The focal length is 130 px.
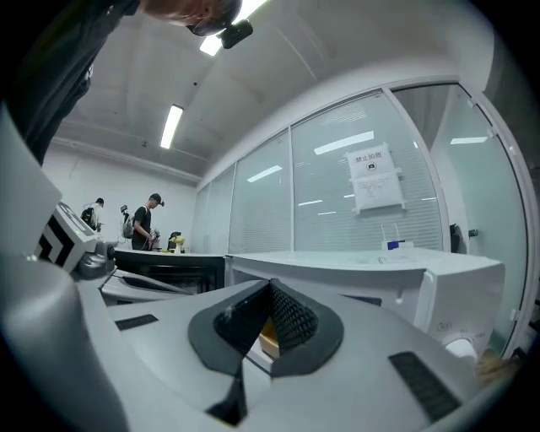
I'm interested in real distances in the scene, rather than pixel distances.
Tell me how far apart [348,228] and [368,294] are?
0.795 metres

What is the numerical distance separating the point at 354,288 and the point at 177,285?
0.998ft

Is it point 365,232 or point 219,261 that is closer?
point 219,261

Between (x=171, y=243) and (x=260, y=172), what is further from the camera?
(x=171, y=243)

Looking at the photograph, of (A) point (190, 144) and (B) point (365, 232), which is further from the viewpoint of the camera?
(A) point (190, 144)

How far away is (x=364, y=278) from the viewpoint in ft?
0.342

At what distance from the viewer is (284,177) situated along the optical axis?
4.008ft

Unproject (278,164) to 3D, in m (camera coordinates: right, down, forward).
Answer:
(0.082, -0.562, 1.318)

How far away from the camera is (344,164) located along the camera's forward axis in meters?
0.846

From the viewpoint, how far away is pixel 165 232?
2.613m

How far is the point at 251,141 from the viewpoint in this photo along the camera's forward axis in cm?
177.3

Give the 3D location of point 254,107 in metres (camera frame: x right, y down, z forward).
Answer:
(-0.306, -2.098, 1.999)

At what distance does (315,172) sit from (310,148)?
266mm

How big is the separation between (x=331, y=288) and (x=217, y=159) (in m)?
3.088

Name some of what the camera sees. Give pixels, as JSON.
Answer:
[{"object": "container", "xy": [267, 337]}]

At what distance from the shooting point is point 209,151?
312.8cm

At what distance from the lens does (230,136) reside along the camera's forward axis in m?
2.386

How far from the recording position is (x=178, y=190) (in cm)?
292.5
